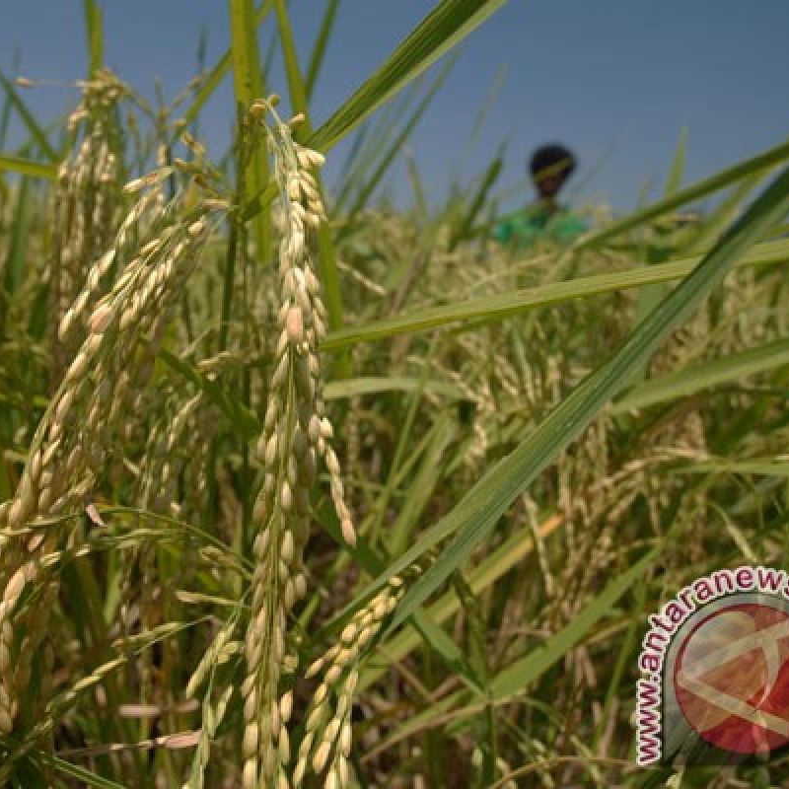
Tell me how far into the scene the surface at 81,388 sits, measured from the camera. Answer: ~27.2 cm
Tell me how far into the scene the green rice leaf at 568,633 sits, measured from the camera. Answer: ~41.6 cm
Tell me how far into the scene the surface at 611,497 sits, measured from the camera. Answer: ~45.4 cm
Tell me how far into the scene the surface at 729,651 sits, measured from the camera. Answer: ~35.3 cm
Tell me how far into the scene the surface at 581,556 sits, measured from the camera. Answer: ~45.4 cm
How far from the surface at 581,556 is the green rice leaf at 568,633? Answer: ~5.0 cm
